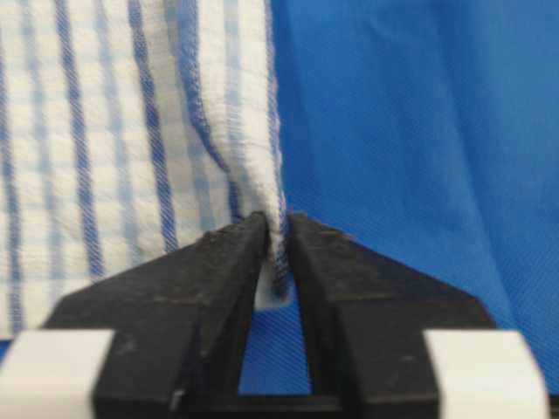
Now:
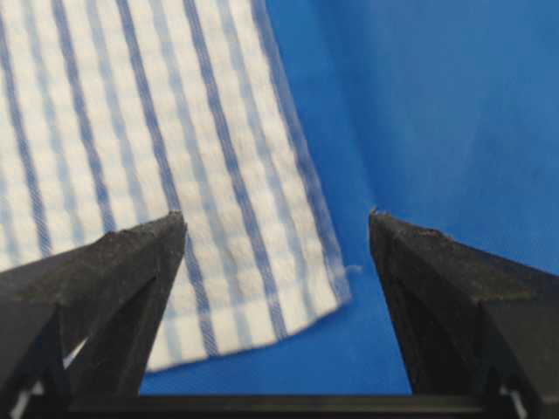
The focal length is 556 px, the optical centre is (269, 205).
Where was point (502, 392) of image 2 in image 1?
on the gripper
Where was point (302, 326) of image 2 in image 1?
hidden
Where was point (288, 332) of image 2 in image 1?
hidden
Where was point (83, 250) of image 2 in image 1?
on the gripper
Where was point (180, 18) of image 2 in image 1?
out of view
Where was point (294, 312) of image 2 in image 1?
hidden
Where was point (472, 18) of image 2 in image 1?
out of view
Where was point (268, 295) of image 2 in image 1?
hidden
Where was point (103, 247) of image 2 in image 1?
on the gripper
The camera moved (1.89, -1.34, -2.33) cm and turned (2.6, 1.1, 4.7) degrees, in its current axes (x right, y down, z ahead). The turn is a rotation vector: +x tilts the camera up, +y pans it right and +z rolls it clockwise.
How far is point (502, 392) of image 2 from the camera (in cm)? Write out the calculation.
Match in image 1: it moves with the camera, so can't triangulate
Estimated depth ≈ 8.6 cm
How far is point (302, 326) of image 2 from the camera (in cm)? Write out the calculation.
Match in image 1: hidden, so can't triangulate
Estimated depth ≈ 20.0 cm
